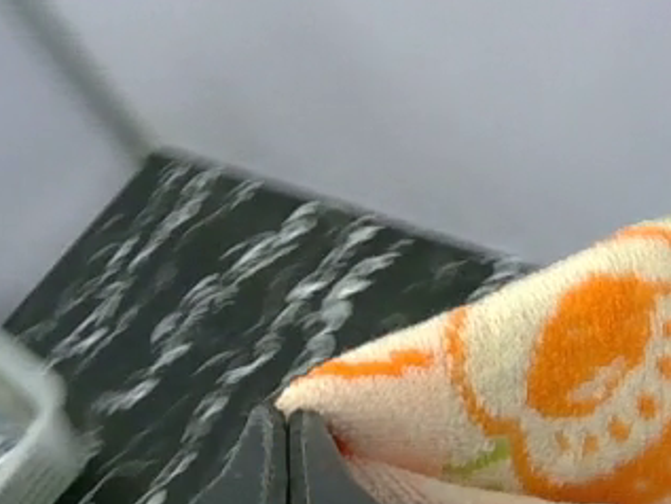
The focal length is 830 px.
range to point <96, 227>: 96.2 cm
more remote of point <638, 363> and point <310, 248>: Point <310, 248>
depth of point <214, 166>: 94.7 cm
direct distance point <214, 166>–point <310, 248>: 20.4 cm
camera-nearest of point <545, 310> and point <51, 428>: Point <545, 310>
